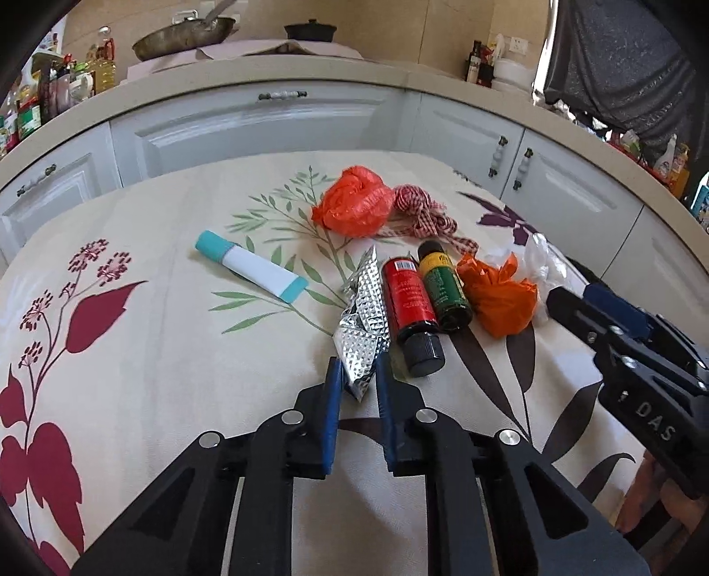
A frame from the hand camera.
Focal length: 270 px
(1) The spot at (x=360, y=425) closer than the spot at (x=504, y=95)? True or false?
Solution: True
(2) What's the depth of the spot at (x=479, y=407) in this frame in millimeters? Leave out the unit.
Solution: 124
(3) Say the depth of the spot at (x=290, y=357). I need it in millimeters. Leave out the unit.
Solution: 133
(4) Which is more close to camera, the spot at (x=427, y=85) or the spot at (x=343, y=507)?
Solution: spot at (x=343, y=507)
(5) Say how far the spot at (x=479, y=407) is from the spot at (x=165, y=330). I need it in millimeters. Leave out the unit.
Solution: 182
